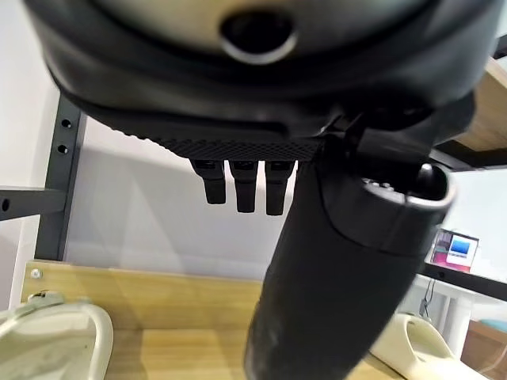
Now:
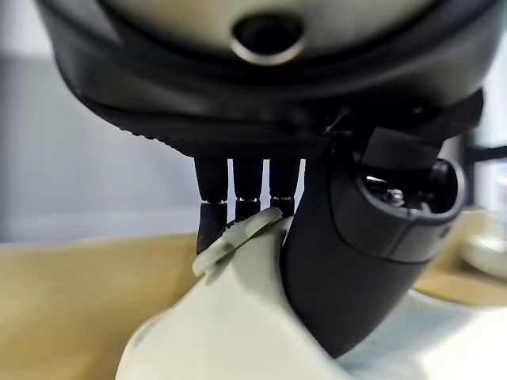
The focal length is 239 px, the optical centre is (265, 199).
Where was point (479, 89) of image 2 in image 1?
on the gripper
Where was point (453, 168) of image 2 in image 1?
on the gripper
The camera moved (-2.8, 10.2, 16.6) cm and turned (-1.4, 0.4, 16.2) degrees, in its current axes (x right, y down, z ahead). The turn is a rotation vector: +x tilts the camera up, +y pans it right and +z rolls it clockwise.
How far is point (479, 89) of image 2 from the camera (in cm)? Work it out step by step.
In image 1: it moves with the camera, so can't triangulate
Depth ≈ 5.3 cm
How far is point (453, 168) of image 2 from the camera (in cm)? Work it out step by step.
In image 1: it moves with the camera, so can't triangulate
Depth ≈ 6.2 cm
